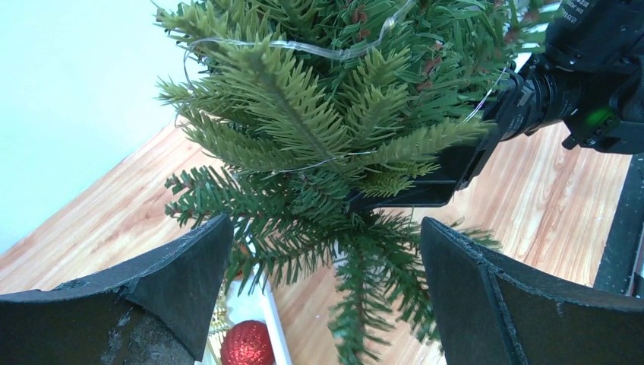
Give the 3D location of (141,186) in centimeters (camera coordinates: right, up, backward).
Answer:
(-31.4, -0.2, -54.9)

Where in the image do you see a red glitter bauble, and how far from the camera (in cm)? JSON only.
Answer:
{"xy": [247, 343], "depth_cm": 32.5}

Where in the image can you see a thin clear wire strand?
[335,51]

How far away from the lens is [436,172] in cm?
22.2

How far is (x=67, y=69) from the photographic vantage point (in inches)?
18.86

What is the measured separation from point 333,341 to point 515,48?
0.331 metres

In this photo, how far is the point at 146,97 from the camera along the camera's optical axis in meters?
0.588

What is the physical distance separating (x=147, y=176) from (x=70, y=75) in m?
0.183

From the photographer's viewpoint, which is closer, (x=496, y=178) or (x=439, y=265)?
(x=439, y=265)

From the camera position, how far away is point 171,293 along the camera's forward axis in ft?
0.299

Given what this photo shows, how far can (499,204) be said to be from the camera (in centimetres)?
43.4

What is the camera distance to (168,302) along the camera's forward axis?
0.295 feet

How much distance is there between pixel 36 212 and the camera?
52.1 centimetres

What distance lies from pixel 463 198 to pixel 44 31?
0.615 meters

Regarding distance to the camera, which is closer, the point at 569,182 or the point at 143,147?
the point at 569,182

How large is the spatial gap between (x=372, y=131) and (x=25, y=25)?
0.539 metres

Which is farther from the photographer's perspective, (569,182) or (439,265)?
(569,182)

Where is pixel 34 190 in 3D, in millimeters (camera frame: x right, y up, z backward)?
(-459, -8, -507)

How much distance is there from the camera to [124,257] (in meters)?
0.468
